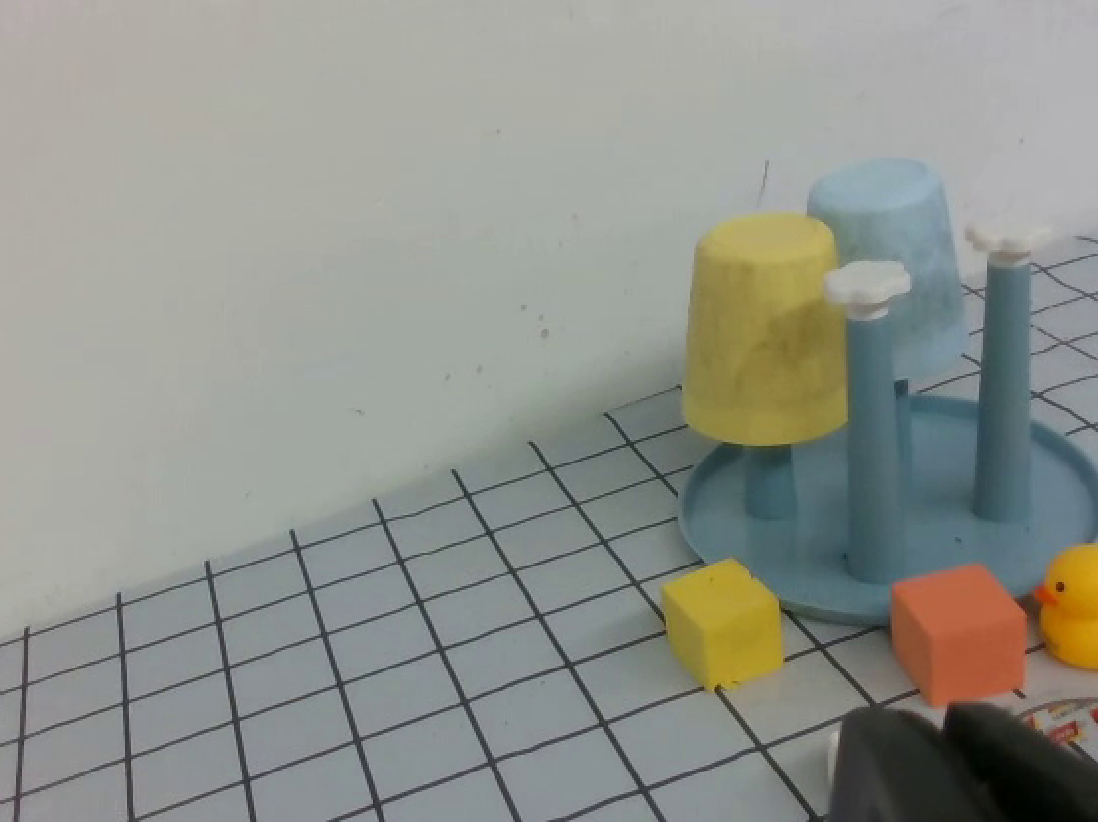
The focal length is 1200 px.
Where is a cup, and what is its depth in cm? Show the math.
Location: (890, 238)
Edges: (857, 166), (960, 351)
Size in the image = √((960 − 857)² + (351 − 166)²) = 212 px
Actual size ≈ 9.8 cm
Depth = focal length × actual size / size in the image = 1200 × 9.8 / 212 = 55.5 cm
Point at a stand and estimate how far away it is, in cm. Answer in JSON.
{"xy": [940, 498], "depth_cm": 56.4}
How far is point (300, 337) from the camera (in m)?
0.613
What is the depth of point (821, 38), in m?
0.651
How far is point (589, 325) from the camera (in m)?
0.676
